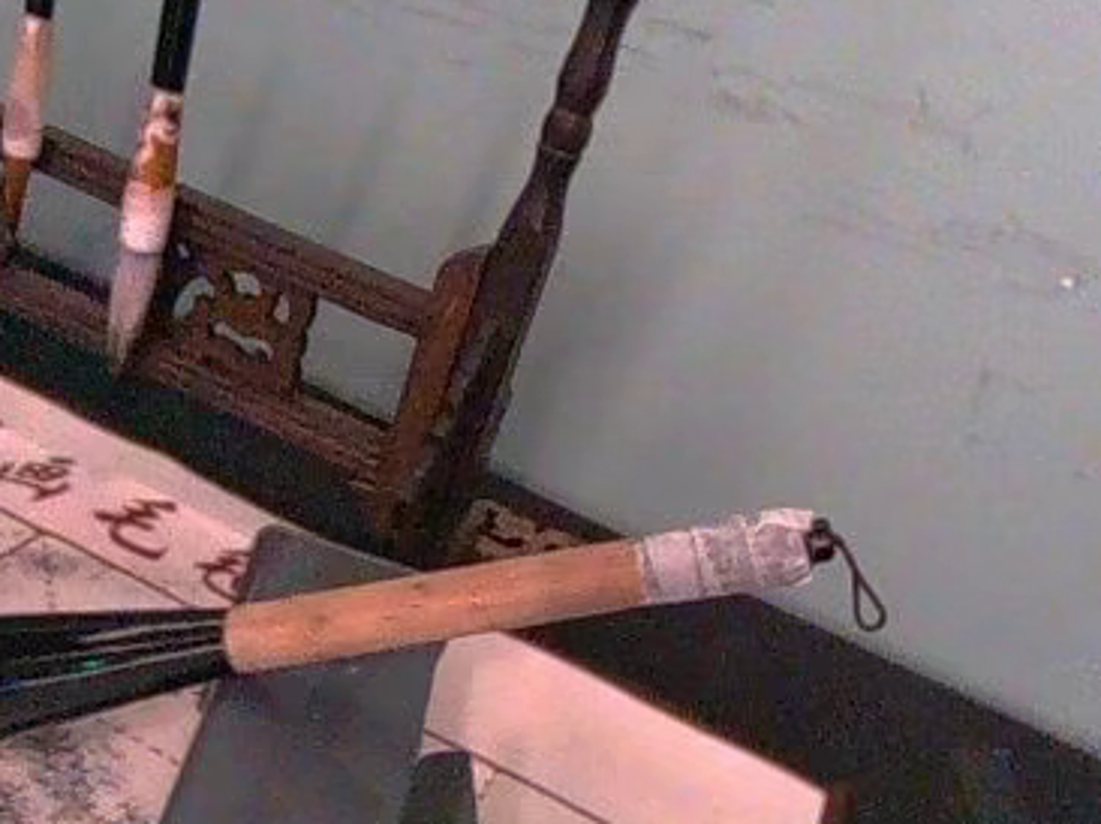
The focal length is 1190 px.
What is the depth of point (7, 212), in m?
0.329
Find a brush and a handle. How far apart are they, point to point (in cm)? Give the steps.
Brush: pixel (154, 169), depth ≈ 30.7 cm
Handle: pixel (747, 554), depth ≈ 21.8 cm
Difference in the image plane ≈ 17.2 cm
Depth difference = 30.7 − 21.8 = 8.9 cm
Straight-line distance = √(difference in the image plane² + depth difference²) = √(17.2² + 8.9²) = 19.4 cm
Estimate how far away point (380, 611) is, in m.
0.222
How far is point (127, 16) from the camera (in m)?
0.447
